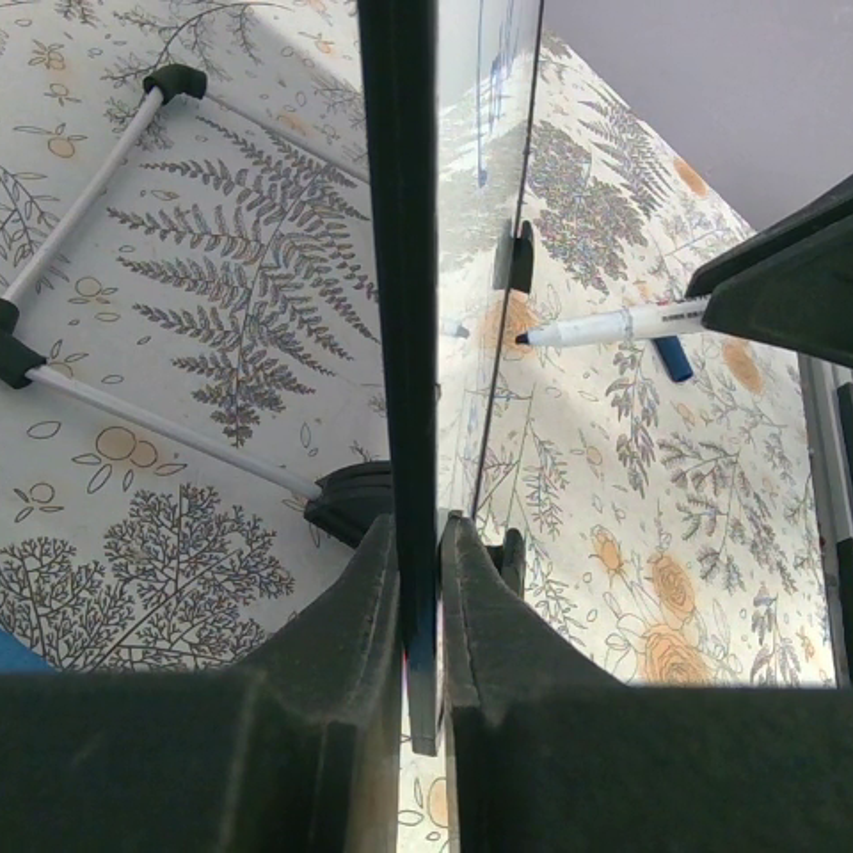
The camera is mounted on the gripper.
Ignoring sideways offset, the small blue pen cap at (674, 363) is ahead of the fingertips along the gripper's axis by 0.227 meters.
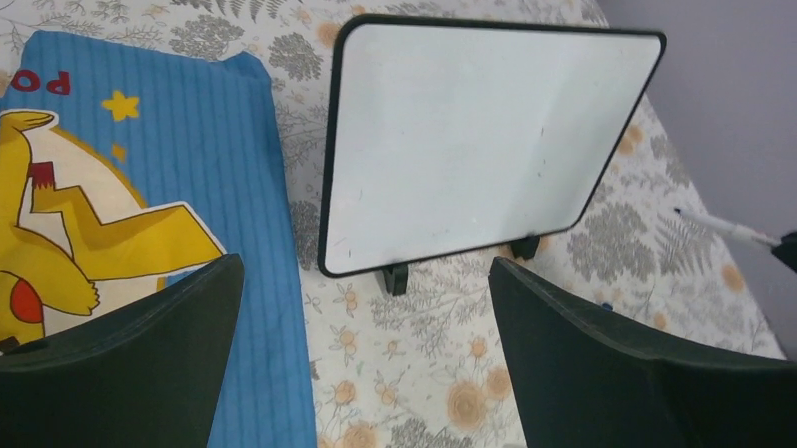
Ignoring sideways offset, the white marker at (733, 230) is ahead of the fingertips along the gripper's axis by 0.074 meters.
